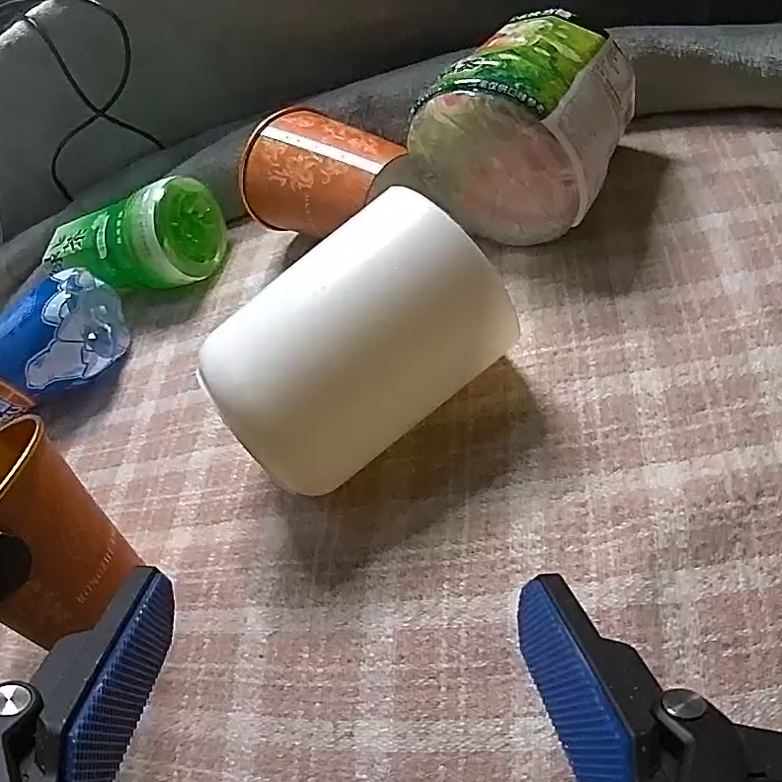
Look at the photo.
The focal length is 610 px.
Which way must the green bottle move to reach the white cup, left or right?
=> right
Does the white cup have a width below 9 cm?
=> Yes.
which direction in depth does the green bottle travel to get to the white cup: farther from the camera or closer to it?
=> closer
